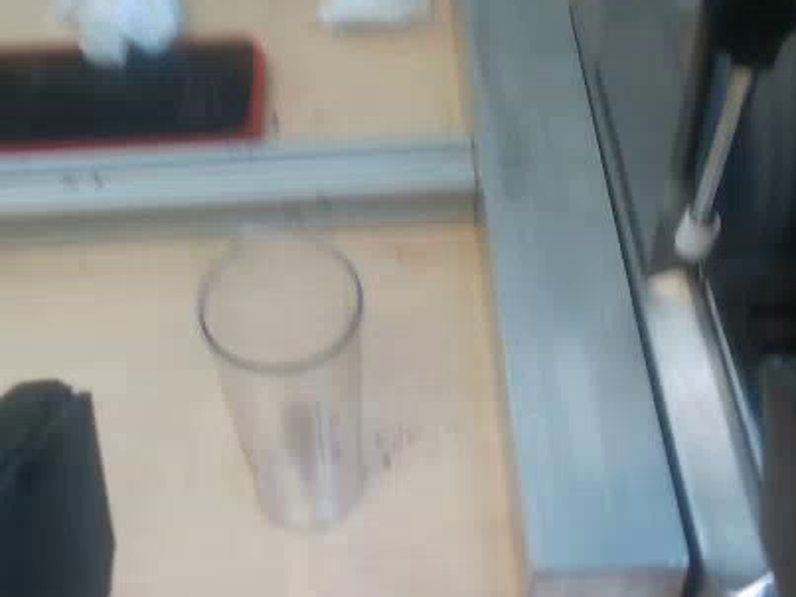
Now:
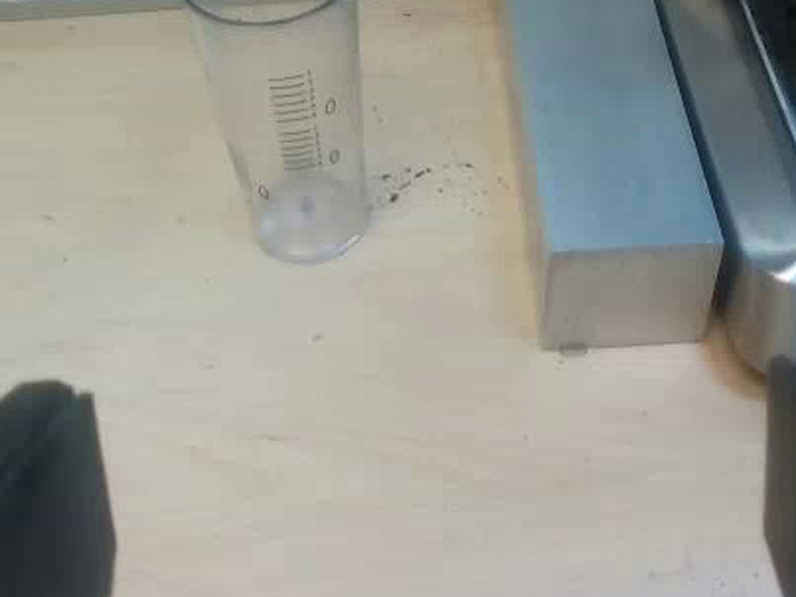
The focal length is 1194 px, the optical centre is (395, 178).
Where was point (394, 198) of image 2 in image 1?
[388, 461]
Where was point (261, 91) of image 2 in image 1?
[271, 419]
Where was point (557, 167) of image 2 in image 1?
[540, 473]
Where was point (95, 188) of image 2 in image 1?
[108, 441]
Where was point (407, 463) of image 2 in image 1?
out of view
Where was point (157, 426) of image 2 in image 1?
out of view
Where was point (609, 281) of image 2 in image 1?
[585, 589]
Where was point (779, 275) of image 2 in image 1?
out of view
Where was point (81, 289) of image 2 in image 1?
hidden
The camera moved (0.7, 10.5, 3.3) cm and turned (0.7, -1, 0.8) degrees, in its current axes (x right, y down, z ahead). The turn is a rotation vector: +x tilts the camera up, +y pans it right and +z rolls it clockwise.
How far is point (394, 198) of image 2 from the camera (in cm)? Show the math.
Match in image 1: (388, 461)
Lens distortion: small
With the camera's turn undone = (388, 461) rotated by (-0.7, 1, -0.8) degrees = (413, 476)
Parallax in y = 476 − 198 = 278 px
Pixels from centre = 476 − 178 = 298 px
Depth = (focal length × move down − pixels from centre × move ahead) ÷ parallax = (1194 × 10.5 − 298 × 3.3) ÷ 278 = (12537 − 983.4) ÷ 278 = 11553.6 ÷ 278 = 41.6 cm
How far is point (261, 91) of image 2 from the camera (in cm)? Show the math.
Match in image 1: (271, 419)
Lens distortion: small
With the camera's turn undone = (271, 419) rotated by (-0.7, 1, -0.8) degrees = (295, 435)
Parallax in y = 435 − 91 = 344 px
Pixels from centre = 435 − 178 = 257 px
Depth = (focal length × move down − pixels from centre × move ahead) ÷ parallax = (1194 × 10.5 − 257 × 3.3) ÷ 344 = (12537 − 848.1) ÷ 344 = 11688.9 ÷ 344 = 34.0 cm
